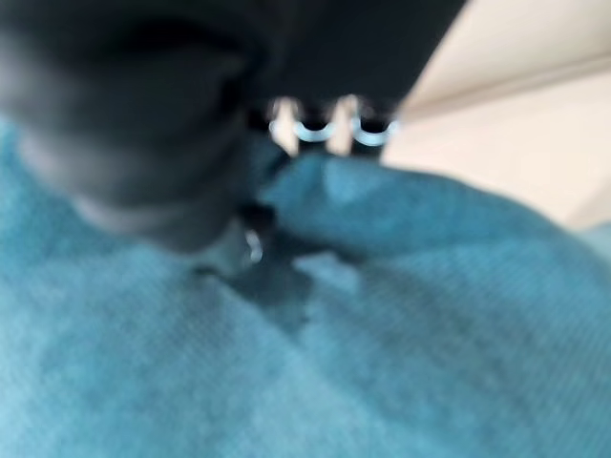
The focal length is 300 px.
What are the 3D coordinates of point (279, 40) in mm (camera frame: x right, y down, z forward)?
(-2, -34, 51)

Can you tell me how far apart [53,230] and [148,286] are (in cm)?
3.6

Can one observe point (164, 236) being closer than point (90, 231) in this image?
Yes

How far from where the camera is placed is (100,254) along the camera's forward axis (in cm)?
9.6

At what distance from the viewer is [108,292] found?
92mm

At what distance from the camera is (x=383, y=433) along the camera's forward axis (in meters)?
0.083

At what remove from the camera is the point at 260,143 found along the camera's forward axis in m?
0.098

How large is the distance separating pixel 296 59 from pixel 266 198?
0.146ft

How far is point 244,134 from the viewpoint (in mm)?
69

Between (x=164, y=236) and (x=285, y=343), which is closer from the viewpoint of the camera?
(x=164, y=236)

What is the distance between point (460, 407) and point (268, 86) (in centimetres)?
9.5

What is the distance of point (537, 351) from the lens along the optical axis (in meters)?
0.085

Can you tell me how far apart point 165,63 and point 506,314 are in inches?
4.09

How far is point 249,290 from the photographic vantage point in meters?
0.098

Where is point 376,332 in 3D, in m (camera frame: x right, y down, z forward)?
(0.026, 0.027, 0.090)

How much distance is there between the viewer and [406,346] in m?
0.089

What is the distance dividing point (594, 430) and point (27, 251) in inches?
6.61

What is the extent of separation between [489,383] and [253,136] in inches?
3.96

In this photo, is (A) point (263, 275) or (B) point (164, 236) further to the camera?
(A) point (263, 275)

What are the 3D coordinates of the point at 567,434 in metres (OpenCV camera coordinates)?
(0.073, 0.050, 0.078)

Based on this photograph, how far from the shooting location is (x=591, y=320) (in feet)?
0.280
